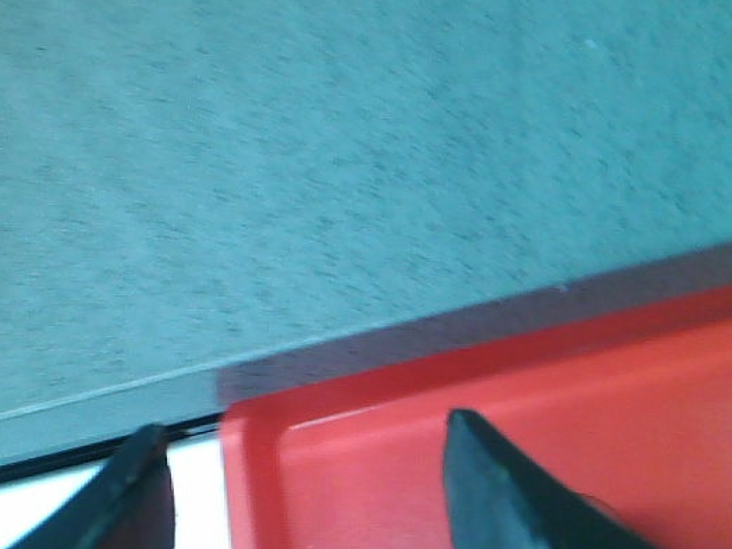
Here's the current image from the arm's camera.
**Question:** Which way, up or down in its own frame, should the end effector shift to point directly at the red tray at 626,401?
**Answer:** down

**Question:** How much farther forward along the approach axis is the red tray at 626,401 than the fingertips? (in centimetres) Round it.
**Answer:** around 20cm

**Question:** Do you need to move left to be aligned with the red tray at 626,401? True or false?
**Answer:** false

